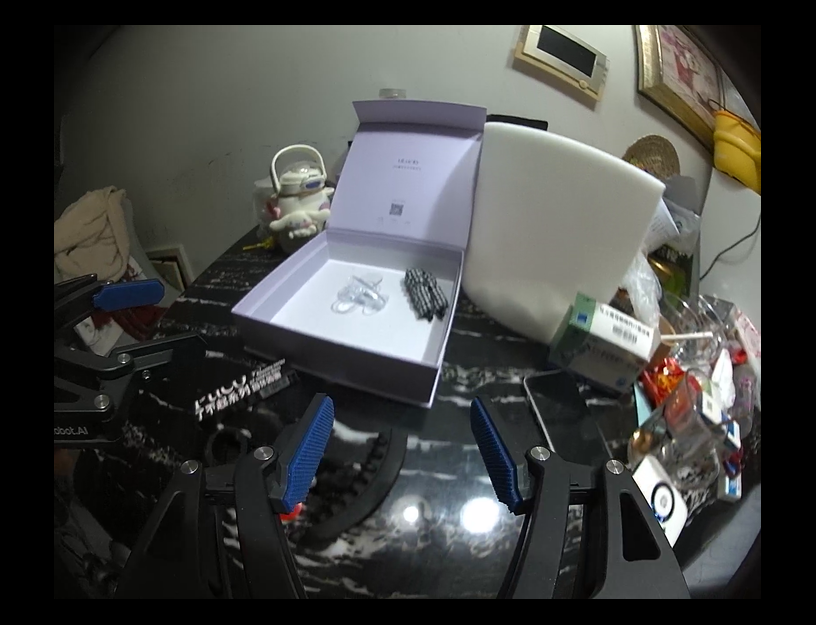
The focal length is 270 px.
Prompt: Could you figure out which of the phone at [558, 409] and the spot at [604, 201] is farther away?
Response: I think the phone at [558, 409].

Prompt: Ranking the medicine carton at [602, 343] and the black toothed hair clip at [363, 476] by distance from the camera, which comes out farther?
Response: Probably the medicine carton.

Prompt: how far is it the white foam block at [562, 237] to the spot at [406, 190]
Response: roughly 24.1 centimeters

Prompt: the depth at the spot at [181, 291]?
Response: Depth: 81.2 centimeters.

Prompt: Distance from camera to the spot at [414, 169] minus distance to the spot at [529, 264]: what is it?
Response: The gap is 8.5 centimeters.

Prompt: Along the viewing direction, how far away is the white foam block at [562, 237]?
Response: Looks like 24.3 centimeters.

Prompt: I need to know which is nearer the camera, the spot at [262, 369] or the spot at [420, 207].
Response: The spot at [262, 369] is nearer.

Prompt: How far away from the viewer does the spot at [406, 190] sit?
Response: 37.9 centimeters from the camera.

